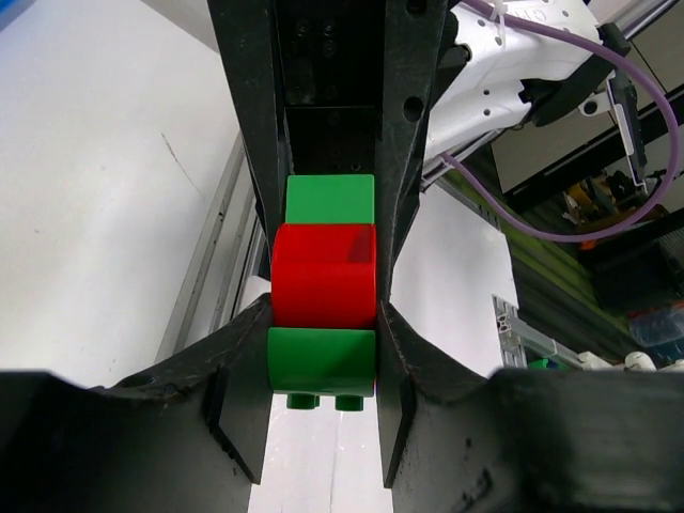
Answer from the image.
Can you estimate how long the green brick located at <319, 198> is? 0.031 metres
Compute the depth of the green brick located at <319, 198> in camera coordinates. 0.152 metres
